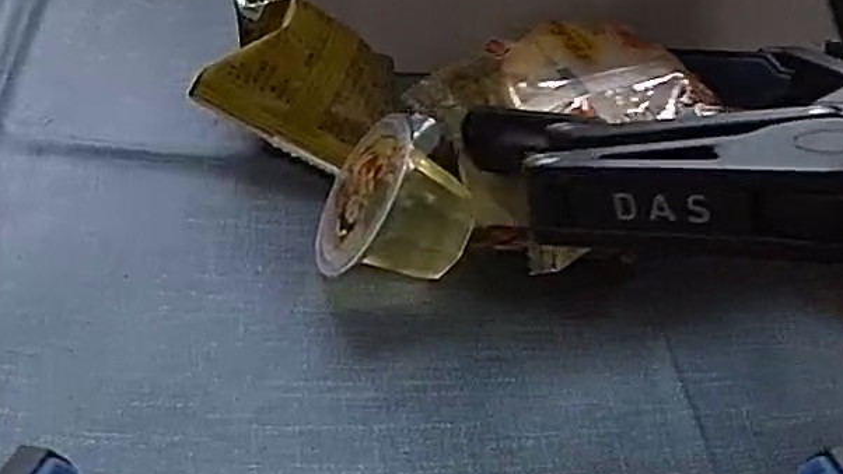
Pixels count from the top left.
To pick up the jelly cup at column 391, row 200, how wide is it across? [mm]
39 mm
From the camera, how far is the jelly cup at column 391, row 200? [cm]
22.1 cm
